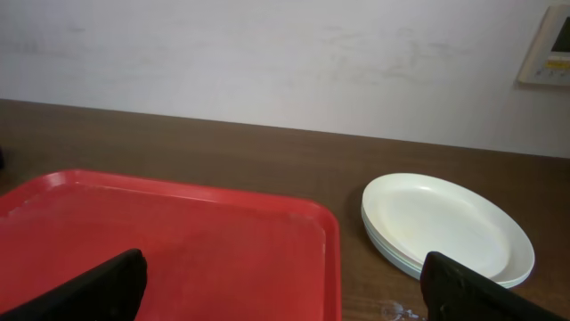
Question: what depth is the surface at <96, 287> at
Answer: 0.071 m.

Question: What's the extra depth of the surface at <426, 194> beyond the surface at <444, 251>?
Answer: 0.085 m.

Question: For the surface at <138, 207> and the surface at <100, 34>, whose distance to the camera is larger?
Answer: The surface at <100, 34>.

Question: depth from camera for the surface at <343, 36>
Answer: 0.527 m.

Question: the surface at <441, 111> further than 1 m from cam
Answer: No.

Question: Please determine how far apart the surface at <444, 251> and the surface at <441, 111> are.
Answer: 0.334 m.

